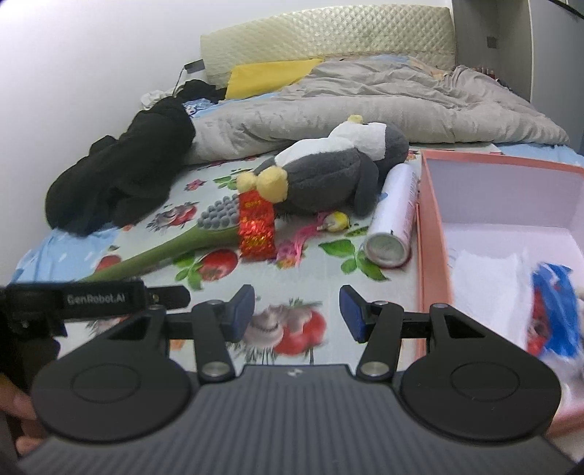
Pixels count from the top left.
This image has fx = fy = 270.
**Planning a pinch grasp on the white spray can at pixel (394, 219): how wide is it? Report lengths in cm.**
approx. 5.6cm

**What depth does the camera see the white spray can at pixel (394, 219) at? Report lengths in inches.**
approx. 12.9in

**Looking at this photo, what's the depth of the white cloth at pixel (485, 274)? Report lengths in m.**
approx. 0.269m

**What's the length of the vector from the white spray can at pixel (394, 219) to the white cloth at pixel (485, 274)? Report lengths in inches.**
approx. 5.5in

